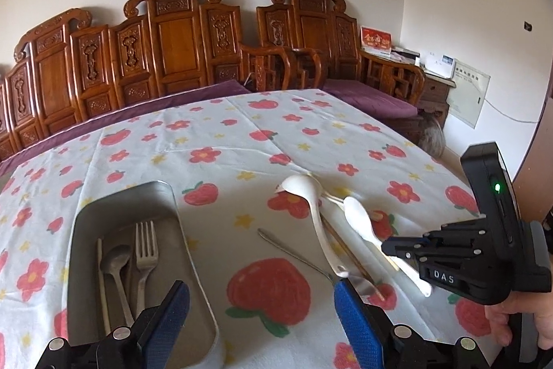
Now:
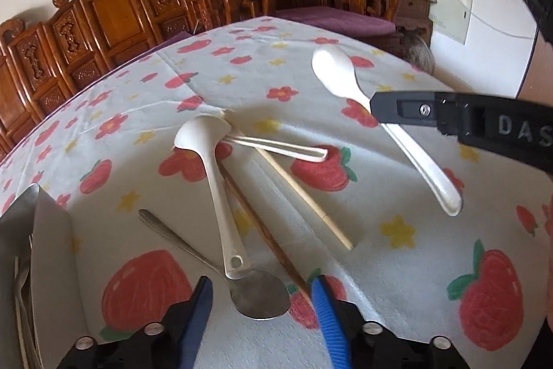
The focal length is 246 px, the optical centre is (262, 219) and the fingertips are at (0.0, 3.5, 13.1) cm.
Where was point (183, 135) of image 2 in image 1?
[292, 185]
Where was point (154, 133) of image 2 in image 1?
[254, 175]
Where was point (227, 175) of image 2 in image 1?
[323, 218]
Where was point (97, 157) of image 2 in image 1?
[198, 178]
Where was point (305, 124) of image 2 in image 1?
[367, 195]
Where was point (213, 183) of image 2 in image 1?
[317, 222]
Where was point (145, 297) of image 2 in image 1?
[271, 287]
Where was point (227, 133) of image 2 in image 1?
[322, 191]
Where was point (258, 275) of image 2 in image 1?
[356, 277]
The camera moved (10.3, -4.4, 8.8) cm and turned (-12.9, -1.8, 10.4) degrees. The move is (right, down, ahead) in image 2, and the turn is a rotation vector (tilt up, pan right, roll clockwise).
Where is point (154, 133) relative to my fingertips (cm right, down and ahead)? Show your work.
Same point in image 1: (254, 175)
Lens distortion: too large to triangulate
Depth by eye ≈ 24.8 cm
Right of the camera ≈ -12.3 cm
Down from the camera ≈ -9.8 cm
Offset = (right, down, depth) - fingertips = (-12.3, -9.8, 24.8) - (0.0, 3.5, 13.1) = (-12.3, -13.3, 11.7) cm
Would closing now pinch that exact spot? no
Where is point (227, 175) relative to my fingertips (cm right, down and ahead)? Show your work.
Same point in image 1: (323, 218)
Lens distortion: small
With the camera's turn undone = (323, 218) rotated by (12.9, 1.8, -10.4) degrees = (327, 149)
Shift in x = 327 - 227 = 100 px
Pixels from centre = 327 - 262 = 65 px
Depth = (focal length * move right - pixels from centre * move ahead) / shift = (246 * 10.3 - 65 * 8.8) / 100 = (2533.8 - 572) / 100 = 1961.8 / 100 = 19.6 cm
Right of the camera = (x - centre x) * depth / focal length = (227 - 262) * 19.6 / 246 = -2.8 cm
Down from the camera = (y - centre y) * depth / focal length = (175 - 219) * 19.6 / 246 = -3.5 cm
Offset = (right, down, depth) - fingertips = (-2.8, -3.5, 19.6) - (0.0, 3.5, 13.1) = (-2.8, -7.0, 6.5) cm
Would closing now pinch that exact spot? no
